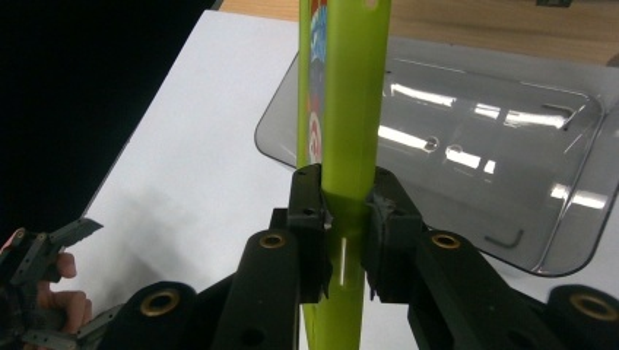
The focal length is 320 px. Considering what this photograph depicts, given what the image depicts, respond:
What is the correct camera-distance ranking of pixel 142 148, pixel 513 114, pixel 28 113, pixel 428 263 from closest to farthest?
pixel 428 263, pixel 513 114, pixel 142 148, pixel 28 113

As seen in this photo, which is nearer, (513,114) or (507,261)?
(507,261)

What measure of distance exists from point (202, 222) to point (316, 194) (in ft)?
1.086

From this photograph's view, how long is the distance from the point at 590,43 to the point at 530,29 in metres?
0.047

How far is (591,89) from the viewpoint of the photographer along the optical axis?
258 millimetres

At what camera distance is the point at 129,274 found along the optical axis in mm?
407

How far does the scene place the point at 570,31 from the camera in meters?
0.280

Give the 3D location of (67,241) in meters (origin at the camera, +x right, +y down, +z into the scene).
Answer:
(-0.242, 0.067, 0.316)

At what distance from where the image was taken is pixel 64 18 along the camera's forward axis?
60.1cm

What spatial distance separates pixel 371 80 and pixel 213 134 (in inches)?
14.78

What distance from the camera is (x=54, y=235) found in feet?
1.006

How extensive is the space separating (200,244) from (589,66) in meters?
0.417

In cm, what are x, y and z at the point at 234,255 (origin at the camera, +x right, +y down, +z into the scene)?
(-8.3, 9.0, 35.2)

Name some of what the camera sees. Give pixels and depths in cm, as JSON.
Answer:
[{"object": "pack", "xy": [343, 95], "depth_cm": 7.5}, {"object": "open bin", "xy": [469, 131], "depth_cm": 28.8}]

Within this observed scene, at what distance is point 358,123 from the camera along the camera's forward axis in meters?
0.077

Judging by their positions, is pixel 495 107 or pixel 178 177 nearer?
pixel 495 107

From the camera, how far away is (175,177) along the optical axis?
0.425 metres

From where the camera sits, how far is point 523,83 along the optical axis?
0.281 metres
